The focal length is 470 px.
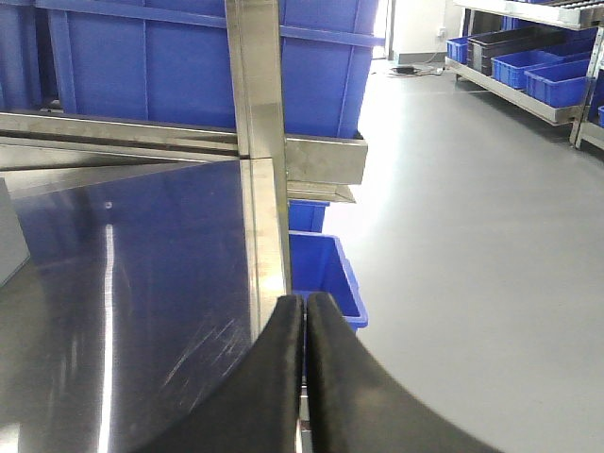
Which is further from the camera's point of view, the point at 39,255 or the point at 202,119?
the point at 202,119

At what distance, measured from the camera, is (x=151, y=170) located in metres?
0.611

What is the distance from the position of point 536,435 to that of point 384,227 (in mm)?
1036

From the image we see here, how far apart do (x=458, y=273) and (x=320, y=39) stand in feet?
4.200

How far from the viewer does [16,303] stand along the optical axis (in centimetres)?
36.1

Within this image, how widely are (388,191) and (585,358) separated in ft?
3.941

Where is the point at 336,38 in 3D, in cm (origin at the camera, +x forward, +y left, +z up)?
(65.8, -4.9, 24.3)

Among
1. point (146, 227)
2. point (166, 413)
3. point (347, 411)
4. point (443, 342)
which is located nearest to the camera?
point (347, 411)

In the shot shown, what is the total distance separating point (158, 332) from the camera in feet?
1.092

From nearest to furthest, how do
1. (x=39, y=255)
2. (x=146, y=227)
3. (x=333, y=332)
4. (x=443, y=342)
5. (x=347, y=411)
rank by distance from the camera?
(x=347, y=411) < (x=333, y=332) < (x=39, y=255) < (x=146, y=227) < (x=443, y=342)

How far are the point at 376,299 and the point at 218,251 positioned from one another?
1.228m

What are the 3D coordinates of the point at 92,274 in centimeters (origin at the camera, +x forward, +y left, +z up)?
(39.7, 17.5, -5.3)

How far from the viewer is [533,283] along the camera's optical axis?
164.9 cm

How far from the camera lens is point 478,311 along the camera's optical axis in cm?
152.1

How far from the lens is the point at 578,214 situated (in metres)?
2.108

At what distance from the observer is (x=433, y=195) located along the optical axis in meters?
2.307

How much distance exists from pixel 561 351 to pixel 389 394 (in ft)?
5.016

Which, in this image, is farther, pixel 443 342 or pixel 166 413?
pixel 443 342

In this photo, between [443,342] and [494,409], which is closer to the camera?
[494,409]

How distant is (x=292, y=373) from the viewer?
0.266 ft

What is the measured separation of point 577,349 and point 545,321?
127mm

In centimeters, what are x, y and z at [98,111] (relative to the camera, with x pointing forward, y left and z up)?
(69.4, 29.9, 14.7)

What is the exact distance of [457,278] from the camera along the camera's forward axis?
1.681 meters
